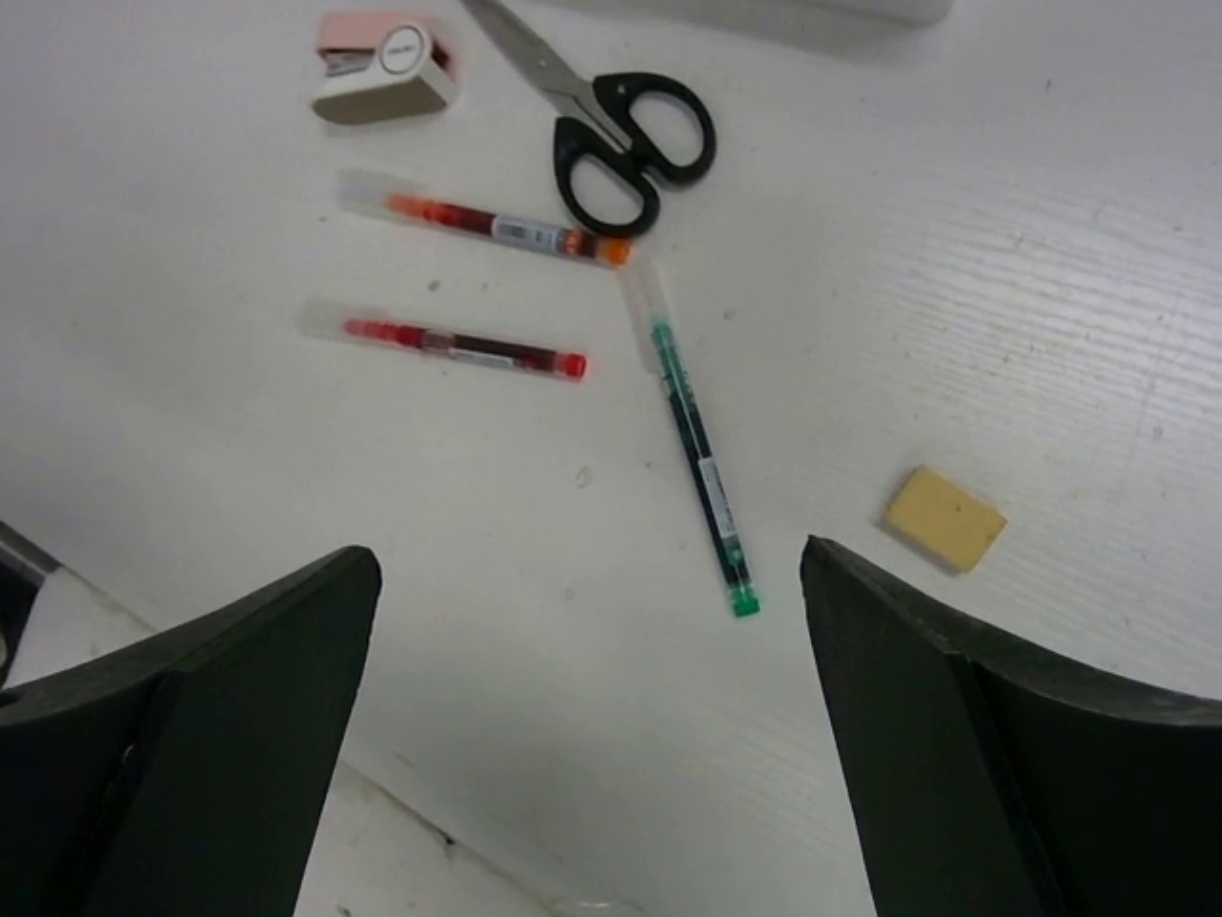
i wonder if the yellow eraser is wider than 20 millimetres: yes
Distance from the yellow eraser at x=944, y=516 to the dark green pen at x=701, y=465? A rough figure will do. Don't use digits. eighty-four millimetres
